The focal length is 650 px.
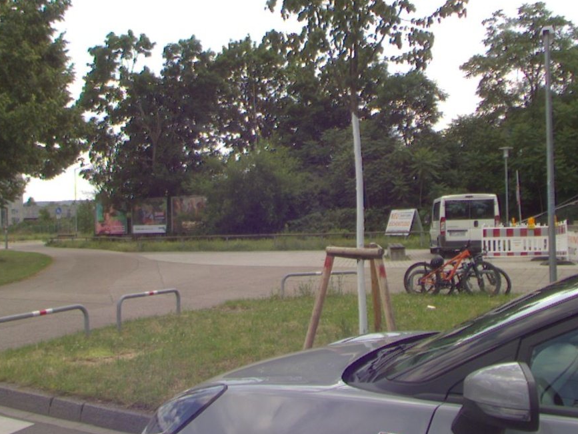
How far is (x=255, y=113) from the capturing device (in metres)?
68.4

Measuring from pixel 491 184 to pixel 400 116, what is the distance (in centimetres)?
855

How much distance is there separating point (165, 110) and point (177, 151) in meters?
3.97

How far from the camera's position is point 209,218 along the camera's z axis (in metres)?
43.0

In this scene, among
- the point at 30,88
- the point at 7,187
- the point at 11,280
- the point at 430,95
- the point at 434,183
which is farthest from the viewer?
the point at 430,95

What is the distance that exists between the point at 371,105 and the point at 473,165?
8649 millimetres

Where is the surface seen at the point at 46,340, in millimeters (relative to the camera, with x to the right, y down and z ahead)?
(-3198, 1561, 8443)

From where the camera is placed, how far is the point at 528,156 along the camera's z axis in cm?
4274

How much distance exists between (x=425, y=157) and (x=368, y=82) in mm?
38060

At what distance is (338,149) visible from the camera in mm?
50412

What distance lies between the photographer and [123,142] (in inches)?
2028

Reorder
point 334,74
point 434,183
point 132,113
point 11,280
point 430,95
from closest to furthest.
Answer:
point 334,74, point 11,280, point 434,183, point 430,95, point 132,113

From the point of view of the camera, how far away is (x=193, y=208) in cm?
4917

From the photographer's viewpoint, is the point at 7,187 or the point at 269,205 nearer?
the point at 7,187

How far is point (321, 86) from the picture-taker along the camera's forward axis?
243 inches

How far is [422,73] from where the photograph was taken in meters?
6.17

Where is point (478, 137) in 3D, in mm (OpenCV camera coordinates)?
(13087, -5324, 46260)

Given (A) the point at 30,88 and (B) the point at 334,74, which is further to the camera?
(A) the point at 30,88

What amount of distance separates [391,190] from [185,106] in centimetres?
1796

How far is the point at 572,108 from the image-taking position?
4283cm

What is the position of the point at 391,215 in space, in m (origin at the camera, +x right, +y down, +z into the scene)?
(6.15, -0.06, 40.01)

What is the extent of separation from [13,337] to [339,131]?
140 feet
